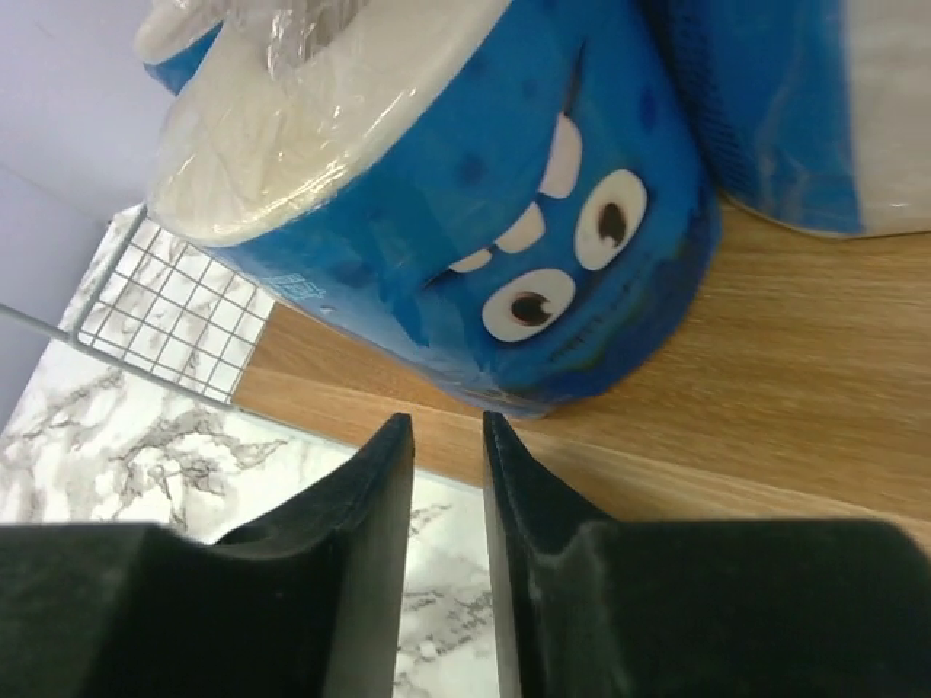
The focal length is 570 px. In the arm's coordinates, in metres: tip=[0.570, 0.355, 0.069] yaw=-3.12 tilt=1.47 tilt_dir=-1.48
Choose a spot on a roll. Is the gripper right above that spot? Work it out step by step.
Roll: pixel (470, 188)
Spot straight below the gripper: (508, 466)
Error right in the picture ≈ 0.044 m, ignoring height (the point only appears left of the landing spot because of the viewpoint)
Error up in the picture ≈ 0.010 m
Picture right, in the arm's axes = (cos(yaw), sin(yaw)) = (cos(-3.12), sin(-3.12)) = (-1.000, -0.022)
Picture up, in the arm's axes = (-sin(yaw), cos(yaw)) = (0.022, -1.000)
Move = error right × picture right + error up × picture up = 0.044 × (-1.000, -0.022) + 0.010 × (0.022, -1.000) = (-0.044, -0.011) m
Goal = tip + move = (0.570, 0.355) + (-0.044, -0.011) = (0.526, 0.344) m
Distance to move = √((-0.044)² + (-0.011)²) = 0.045 m
Lined up (within 0.02 m)? 0.045 ≥ 0.02, so no
